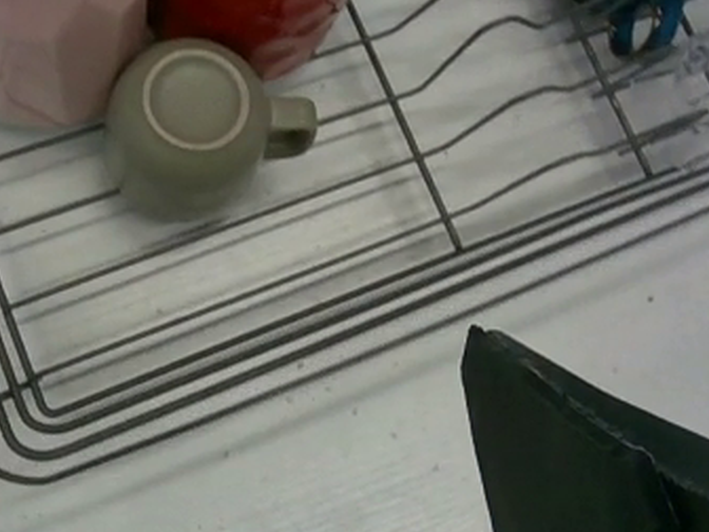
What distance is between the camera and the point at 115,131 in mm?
297

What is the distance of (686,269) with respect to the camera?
43.7cm

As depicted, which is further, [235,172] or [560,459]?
[235,172]

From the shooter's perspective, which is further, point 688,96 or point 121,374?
point 688,96

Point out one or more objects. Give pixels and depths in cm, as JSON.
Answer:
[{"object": "small olive cup", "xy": [201, 123], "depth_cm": 29.6}]

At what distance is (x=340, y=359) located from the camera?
0.374m

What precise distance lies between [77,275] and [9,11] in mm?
133

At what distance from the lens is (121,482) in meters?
0.336

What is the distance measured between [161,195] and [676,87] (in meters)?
0.248

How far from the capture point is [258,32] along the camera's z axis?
31.3 cm

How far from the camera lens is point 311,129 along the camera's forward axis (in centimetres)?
32.2

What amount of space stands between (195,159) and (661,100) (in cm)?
27.3

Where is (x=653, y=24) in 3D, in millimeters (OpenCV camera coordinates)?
(137, -112, 397)

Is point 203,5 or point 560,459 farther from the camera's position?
point 203,5

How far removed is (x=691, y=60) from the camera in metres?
0.387

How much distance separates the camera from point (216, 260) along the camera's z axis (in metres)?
0.365

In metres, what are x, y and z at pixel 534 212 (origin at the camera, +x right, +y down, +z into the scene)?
(0.088, -0.027, 0.417)

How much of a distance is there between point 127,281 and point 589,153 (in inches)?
9.40
